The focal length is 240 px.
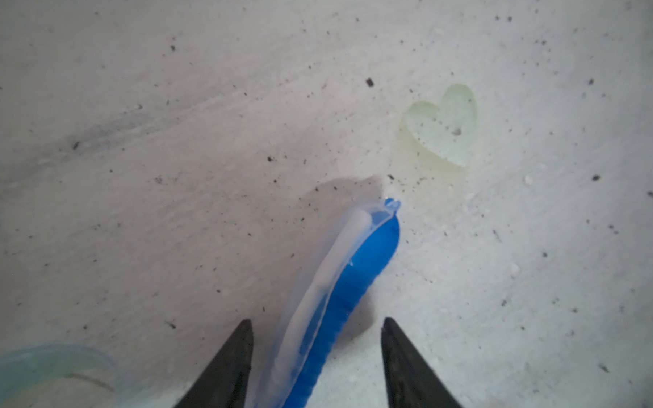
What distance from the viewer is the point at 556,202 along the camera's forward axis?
0.117 meters

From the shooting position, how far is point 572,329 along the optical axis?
0.120 metres

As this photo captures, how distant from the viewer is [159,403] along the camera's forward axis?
9.6cm

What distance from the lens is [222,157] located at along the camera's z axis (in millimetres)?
96

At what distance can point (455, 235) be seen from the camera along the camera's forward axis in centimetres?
11.0

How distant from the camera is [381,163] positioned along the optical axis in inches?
4.12

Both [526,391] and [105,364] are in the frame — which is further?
[526,391]

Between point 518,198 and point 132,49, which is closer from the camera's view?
point 132,49

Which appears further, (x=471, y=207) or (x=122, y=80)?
(x=471, y=207)

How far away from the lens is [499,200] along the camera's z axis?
0.113m

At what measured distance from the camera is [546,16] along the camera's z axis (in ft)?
0.373

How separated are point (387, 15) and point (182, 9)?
0.275 ft

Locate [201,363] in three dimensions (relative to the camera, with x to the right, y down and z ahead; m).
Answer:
(-0.050, 0.060, 0.098)

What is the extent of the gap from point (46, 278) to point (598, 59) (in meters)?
0.253

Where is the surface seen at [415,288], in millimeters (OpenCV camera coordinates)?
(39, 35, 109)

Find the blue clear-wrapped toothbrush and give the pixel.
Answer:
(356, 271)

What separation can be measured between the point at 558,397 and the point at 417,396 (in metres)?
0.107

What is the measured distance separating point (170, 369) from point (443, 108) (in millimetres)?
152
